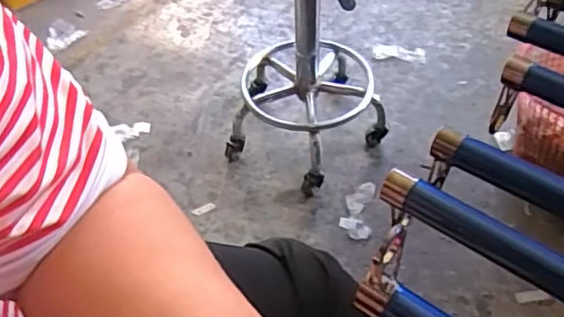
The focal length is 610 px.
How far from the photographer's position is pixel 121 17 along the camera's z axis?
1.83 meters

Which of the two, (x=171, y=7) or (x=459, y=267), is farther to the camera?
(x=171, y=7)

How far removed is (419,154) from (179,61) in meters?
0.70

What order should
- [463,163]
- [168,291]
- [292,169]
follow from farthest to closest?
1. [292,169]
2. [168,291]
3. [463,163]

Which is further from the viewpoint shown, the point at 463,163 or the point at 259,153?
the point at 259,153

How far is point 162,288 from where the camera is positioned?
0.947ft

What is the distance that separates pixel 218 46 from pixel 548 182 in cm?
148.8

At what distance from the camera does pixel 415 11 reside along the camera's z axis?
1.75 metres

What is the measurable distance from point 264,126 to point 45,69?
1.13 metres

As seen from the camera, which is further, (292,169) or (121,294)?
(292,169)

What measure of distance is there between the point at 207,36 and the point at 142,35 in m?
0.20

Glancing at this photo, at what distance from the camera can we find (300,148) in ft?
4.55

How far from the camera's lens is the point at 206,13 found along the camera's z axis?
1.79 metres

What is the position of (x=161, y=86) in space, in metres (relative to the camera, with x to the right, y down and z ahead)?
(-0.309, -0.187, 1.573)

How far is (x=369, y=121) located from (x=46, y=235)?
1.16 meters

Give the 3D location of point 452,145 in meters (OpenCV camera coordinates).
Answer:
(0.072, -0.006, 0.255)

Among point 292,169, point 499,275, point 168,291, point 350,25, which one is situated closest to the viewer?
point 168,291

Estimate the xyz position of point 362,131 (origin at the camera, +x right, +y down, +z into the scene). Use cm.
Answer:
(18.7, -6.6, 141.0)

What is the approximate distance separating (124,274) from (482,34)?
1.53m

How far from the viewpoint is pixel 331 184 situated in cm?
134.4

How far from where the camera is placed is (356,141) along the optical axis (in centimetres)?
140.3

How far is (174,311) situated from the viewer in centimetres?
28.0

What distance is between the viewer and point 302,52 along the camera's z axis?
1381 mm
